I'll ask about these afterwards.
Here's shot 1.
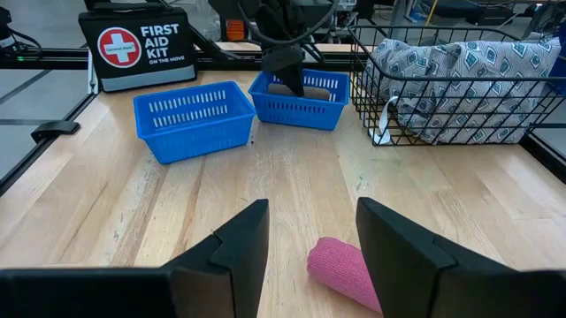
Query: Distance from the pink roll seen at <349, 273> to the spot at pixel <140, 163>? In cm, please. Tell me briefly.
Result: Just about 30.3 centimeters.
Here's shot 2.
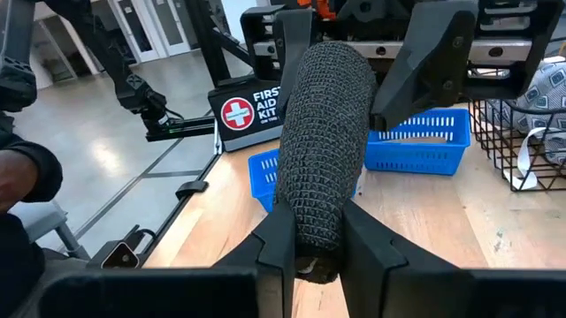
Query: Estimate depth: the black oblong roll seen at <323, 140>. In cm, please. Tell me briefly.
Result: Roughly 10.3 centimeters.
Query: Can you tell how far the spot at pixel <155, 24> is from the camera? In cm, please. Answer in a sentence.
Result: Its depth is about 465.8 centimeters.
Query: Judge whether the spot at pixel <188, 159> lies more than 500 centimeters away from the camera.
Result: no
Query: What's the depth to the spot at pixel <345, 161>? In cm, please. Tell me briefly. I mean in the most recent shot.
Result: About 10.2 centimeters from the camera.
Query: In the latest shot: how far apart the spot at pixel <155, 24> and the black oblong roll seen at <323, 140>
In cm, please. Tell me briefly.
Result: Best guess: 550.4 centimeters.
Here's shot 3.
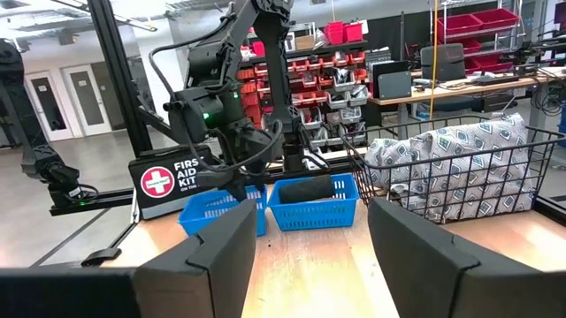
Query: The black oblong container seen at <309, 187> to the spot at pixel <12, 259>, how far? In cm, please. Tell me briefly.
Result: About 255.1 centimeters, straight-line.
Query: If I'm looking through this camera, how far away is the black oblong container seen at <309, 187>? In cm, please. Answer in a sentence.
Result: The camera is 55.2 centimeters from the black oblong container seen at <309, 187>.
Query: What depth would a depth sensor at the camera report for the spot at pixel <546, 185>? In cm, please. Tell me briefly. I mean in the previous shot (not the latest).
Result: Roughly 34.4 centimeters.
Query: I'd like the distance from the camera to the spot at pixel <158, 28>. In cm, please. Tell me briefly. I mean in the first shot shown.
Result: Depth: 50.0 centimeters.
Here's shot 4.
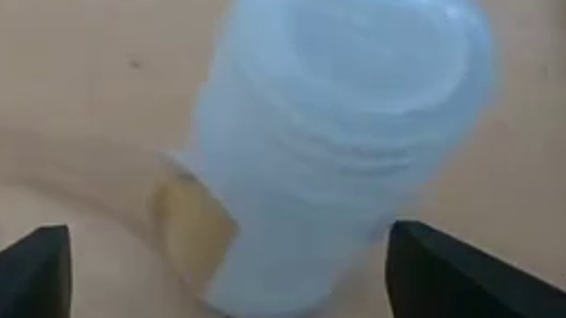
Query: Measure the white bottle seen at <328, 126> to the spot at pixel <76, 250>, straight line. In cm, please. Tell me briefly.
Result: Around 6.3 centimeters, point to point.
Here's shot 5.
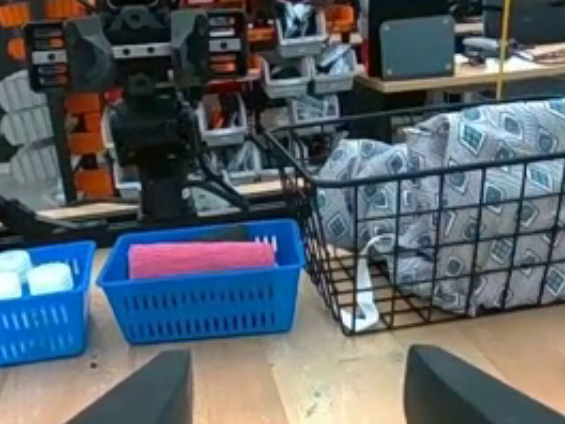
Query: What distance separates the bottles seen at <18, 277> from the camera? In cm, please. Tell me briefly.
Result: Roughly 50.4 centimeters.
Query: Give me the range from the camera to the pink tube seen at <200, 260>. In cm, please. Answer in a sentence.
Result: I'd say 49.8 centimeters.
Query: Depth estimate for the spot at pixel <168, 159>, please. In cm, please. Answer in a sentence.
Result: It's 72.6 centimeters away.
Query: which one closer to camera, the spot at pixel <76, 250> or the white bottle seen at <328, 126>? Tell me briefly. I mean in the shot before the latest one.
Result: Looks like the white bottle seen at <328, 126>.
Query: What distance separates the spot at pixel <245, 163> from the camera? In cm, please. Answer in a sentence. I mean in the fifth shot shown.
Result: I'd estimate 232.3 centimeters.
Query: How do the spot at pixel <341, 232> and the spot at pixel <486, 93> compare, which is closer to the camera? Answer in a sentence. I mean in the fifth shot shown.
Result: The nearer one is the spot at pixel <341, 232>.
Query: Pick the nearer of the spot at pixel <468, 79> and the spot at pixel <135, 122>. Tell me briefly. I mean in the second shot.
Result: Going with the spot at pixel <468, 79>.
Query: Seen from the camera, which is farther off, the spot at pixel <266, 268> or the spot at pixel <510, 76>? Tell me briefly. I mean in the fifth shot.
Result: the spot at pixel <510, 76>
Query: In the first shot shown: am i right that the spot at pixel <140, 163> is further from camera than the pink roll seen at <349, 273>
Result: yes
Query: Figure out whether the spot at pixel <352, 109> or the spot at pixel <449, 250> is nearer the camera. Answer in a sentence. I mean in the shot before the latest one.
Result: The nearer one is the spot at pixel <352, 109>.
